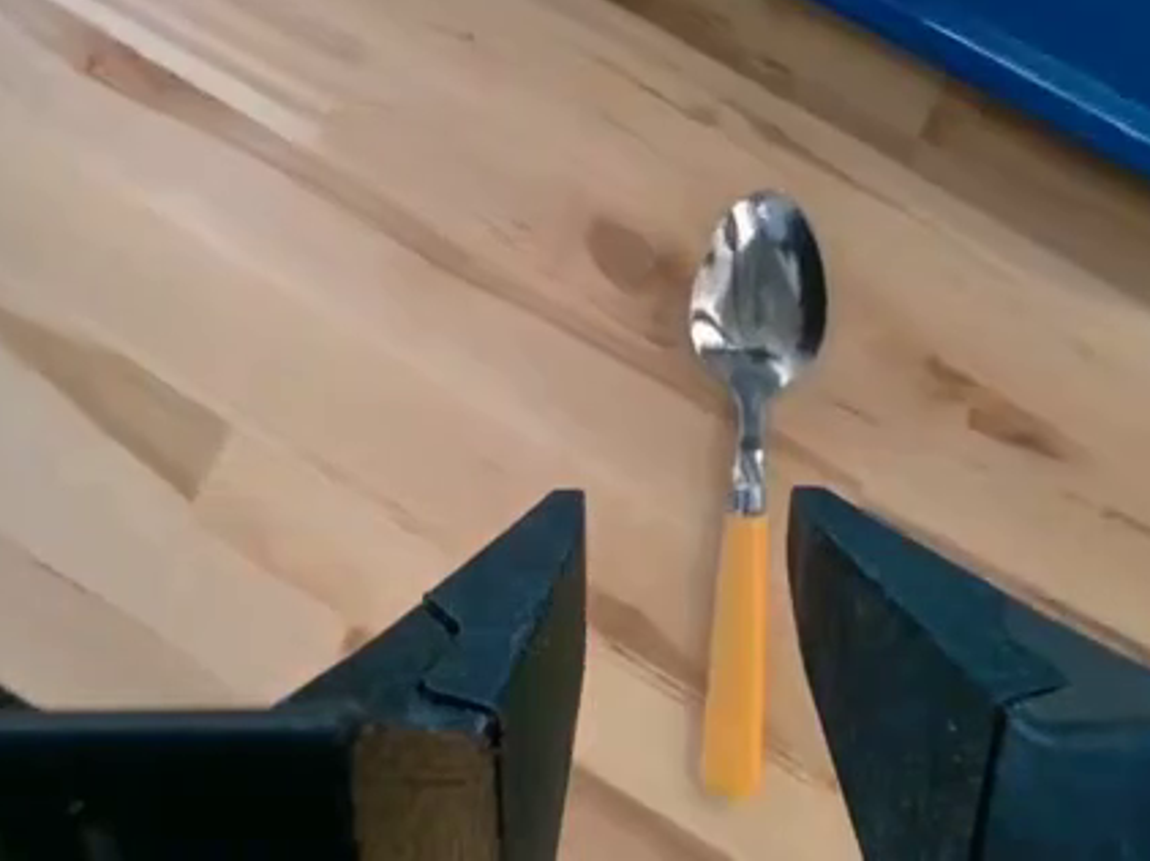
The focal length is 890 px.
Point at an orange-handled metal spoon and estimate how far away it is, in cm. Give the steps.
Pixel: (748, 467)
Opposite edges: (714, 795), (769, 192)
Size in pixels = √((769 − 714)² + (795 − 192)²) = 606 px
Real size ≈ 19.7 cm
Distance = focal length × real size ÷ size in pixels = 890 × 19.7 ÷ 606 = 28.9 cm
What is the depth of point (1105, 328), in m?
0.268
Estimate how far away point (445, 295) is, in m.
0.293
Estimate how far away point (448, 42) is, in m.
0.284
